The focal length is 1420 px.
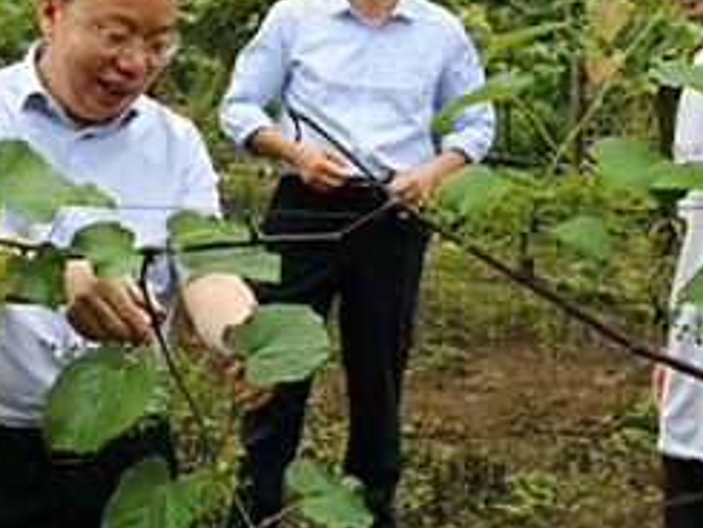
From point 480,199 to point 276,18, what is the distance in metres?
2.16

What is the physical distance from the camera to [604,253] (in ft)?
4.14

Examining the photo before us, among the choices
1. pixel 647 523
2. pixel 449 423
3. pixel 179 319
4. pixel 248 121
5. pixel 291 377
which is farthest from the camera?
pixel 449 423

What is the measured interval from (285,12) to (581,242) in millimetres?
2184

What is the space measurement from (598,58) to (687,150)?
1020 millimetres

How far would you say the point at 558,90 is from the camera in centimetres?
725

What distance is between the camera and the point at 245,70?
133 inches

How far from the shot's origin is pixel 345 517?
3.81ft

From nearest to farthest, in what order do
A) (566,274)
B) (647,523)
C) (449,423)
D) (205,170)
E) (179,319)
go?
(205,170) < (179,319) < (647,523) < (449,423) < (566,274)

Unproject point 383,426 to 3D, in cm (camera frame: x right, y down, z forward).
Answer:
(7, 38, 340)

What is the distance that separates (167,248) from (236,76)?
2.32 m

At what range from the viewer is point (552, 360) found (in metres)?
5.56

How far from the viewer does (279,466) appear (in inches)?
132

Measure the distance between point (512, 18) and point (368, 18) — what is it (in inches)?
90.0

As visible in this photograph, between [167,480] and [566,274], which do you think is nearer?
[167,480]

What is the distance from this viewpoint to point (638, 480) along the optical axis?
436 centimetres

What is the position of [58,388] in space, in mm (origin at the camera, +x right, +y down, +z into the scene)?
(-226, 97, 1089)

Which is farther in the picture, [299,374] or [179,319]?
[179,319]

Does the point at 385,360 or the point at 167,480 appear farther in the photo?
the point at 385,360

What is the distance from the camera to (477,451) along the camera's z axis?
4476 mm

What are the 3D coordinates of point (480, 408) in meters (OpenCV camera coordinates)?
(0.44, 0.49, 4.95)

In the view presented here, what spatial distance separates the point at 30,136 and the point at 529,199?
76 cm

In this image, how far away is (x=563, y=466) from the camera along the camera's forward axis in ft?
14.5
